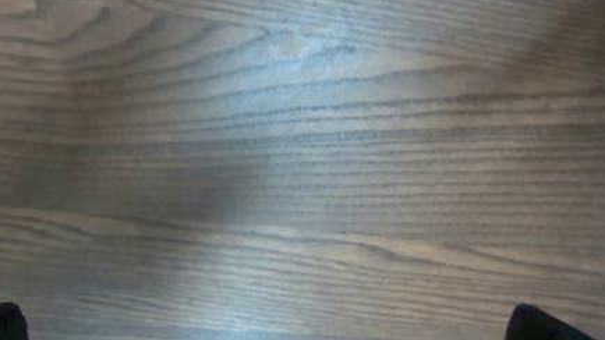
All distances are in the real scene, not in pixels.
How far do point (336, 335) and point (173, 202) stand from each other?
143 mm

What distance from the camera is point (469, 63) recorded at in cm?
29.8

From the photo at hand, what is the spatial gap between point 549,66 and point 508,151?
6.1 cm

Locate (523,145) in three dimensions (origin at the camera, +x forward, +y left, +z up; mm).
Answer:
(316, -146, 16)

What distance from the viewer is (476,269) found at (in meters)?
0.325

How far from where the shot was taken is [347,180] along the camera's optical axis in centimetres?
29.3

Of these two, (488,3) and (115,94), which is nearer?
(115,94)

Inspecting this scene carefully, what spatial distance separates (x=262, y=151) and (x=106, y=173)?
94mm

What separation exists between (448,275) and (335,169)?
112 mm

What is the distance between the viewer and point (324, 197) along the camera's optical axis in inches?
11.47

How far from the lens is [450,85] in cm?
29.8

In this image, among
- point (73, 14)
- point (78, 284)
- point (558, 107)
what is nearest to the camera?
point (73, 14)

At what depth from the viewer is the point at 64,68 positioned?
0.244m

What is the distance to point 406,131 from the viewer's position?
0.296 m

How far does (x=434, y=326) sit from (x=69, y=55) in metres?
0.295

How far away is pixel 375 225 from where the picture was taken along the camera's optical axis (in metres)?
0.302

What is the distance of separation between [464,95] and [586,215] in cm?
12.9

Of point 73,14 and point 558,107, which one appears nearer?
point 73,14

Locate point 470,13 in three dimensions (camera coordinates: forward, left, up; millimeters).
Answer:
(292, -104, 98)

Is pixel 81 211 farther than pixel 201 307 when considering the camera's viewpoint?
No

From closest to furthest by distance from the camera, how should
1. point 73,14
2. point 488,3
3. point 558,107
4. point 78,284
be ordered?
1. point 73,14
2. point 78,284
3. point 488,3
4. point 558,107

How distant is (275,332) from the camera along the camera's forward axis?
0.300 metres

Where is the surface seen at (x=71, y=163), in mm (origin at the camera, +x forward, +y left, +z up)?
(253, 135, 4)
